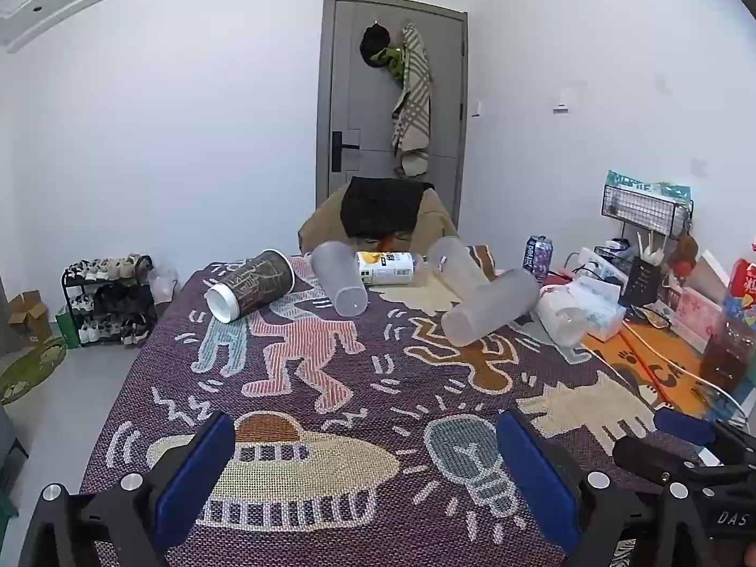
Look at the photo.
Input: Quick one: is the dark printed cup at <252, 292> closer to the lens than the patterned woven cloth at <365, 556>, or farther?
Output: farther
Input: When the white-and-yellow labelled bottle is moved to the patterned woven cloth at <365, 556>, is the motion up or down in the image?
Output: down
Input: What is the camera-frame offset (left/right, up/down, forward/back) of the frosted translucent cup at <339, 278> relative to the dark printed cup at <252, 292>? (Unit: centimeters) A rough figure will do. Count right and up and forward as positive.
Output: 13, 2, 4
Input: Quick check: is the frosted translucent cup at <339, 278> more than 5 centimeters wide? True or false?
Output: True
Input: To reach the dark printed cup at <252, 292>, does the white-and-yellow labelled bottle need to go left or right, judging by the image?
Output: left
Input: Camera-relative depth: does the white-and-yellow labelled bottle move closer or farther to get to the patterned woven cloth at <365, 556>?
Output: closer
